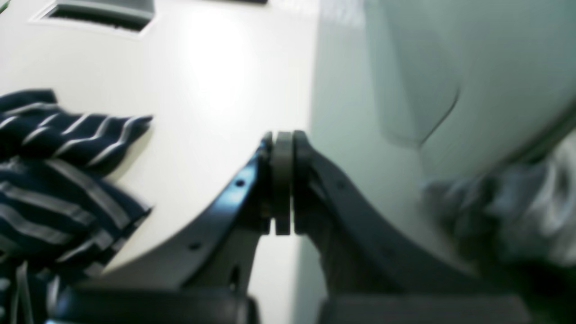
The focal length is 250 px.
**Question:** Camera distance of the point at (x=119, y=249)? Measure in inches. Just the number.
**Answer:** 9.0

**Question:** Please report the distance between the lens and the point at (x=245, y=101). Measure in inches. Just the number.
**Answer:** 14.2

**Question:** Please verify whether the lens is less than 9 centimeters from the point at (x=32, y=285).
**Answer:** no

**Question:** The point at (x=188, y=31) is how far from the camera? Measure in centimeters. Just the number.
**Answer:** 43.2

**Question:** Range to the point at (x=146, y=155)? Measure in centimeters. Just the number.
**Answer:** 29.2

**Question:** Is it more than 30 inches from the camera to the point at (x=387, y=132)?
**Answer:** no

